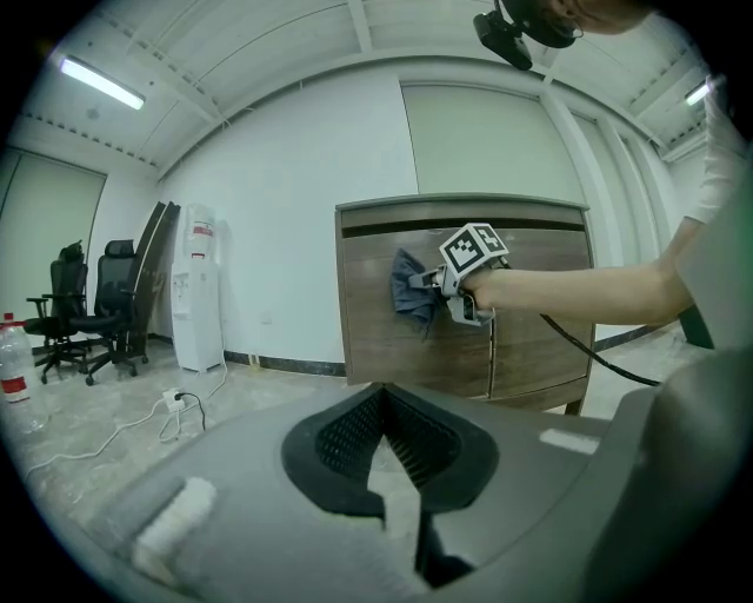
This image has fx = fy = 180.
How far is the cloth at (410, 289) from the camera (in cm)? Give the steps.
Physical size: about 13.2 cm
Opposite edges: (391, 273), (437, 311)
Size in pixels = sqrt((437 - 391)^2 + (311 - 273)^2) = 60 px
Distance = focal length * physical size / size in pixels = 180 * 13.2 / 60 = 39.6 cm
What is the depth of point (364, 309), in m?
0.436
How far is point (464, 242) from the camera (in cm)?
25.4
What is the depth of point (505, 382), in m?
0.384
